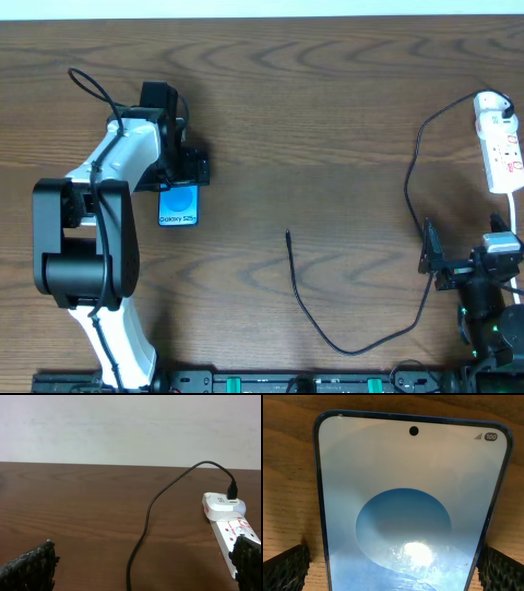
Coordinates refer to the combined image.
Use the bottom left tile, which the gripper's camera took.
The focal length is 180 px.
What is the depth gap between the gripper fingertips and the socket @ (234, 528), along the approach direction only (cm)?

18.5 cm ahead.

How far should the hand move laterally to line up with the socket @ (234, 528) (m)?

0.165 m to the right, approximately.

